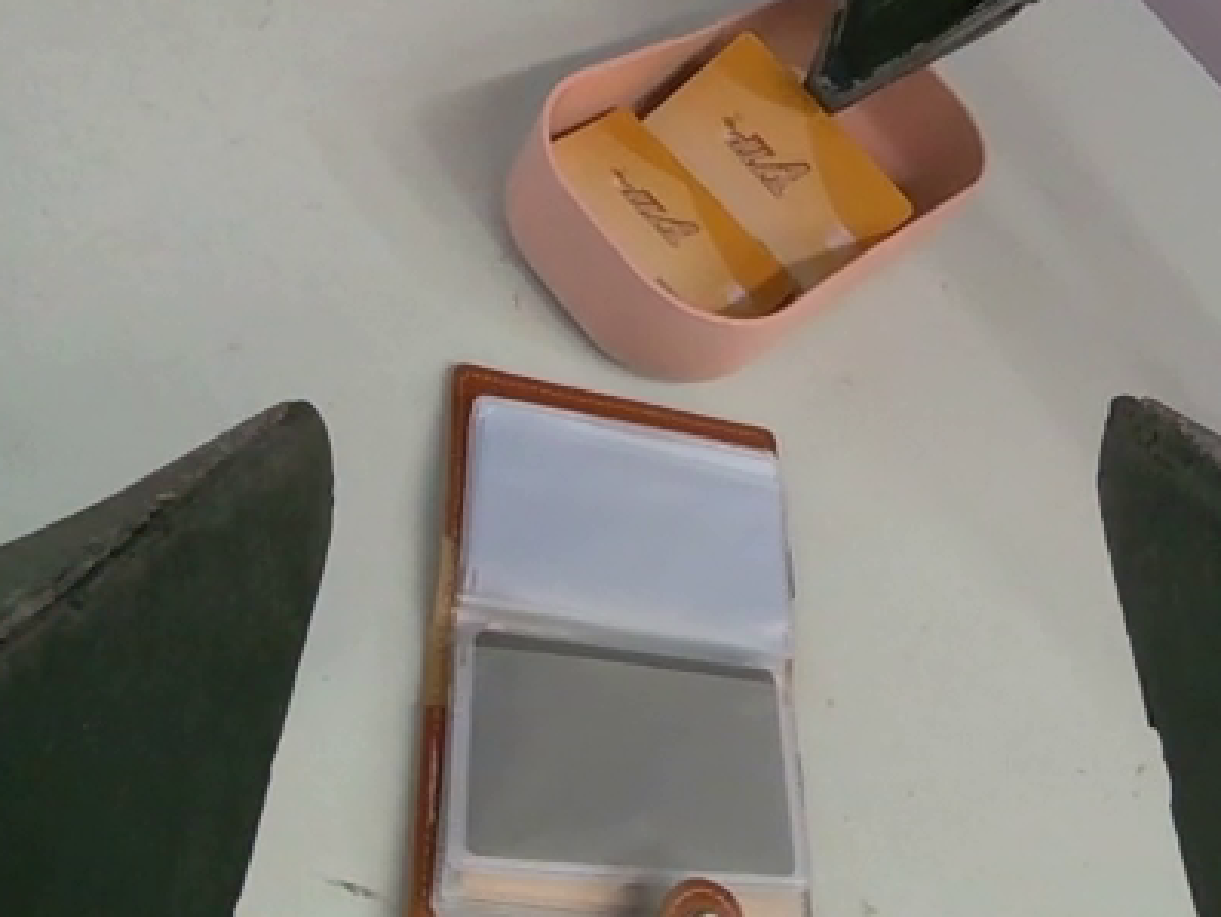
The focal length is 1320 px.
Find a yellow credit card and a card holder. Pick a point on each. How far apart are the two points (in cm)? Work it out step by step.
Yellow credit card: at (743, 127), depth: about 44.7 cm
Card holder: at (608, 648), depth: about 34.1 cm
Gap across the image: about 15.1 cm
Depth gap = 44.7 - 34.1 = 10.6 cm
Total distance = sqrt(gap across the image^2 + depth gap^2) = sqrt(15.1^2 + 10.6^2) = 18.4 cm
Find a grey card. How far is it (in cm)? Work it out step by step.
Position in the image: (627, 743)
Opposite edges: (625, 865), (642, 657)
Span in the image = sqrt((642 - 625)^2 + (865 - 657)^2) = 209 px
Physical span: about 5.0 cm
Depth = focal length * physical span / span in the image = 1320 * 5.0 / 209 = 31.6 cm
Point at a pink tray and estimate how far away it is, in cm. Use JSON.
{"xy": [670, 341], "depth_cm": 39.6}
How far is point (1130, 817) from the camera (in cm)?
40.3
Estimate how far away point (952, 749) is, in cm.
38.6
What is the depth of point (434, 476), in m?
0.36
